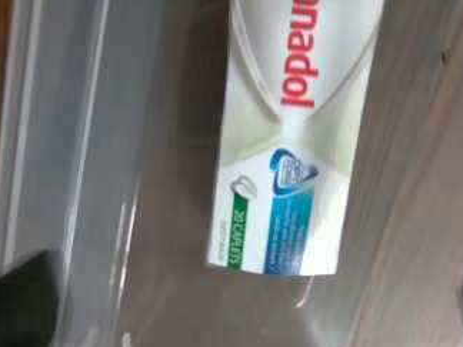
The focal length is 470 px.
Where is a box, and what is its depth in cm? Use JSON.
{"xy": [297, 109], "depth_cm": 16.3}
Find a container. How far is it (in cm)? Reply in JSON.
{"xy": [70, 66], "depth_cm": 19.0}
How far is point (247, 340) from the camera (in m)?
0.223
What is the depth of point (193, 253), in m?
0.211
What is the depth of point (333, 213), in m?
0.174
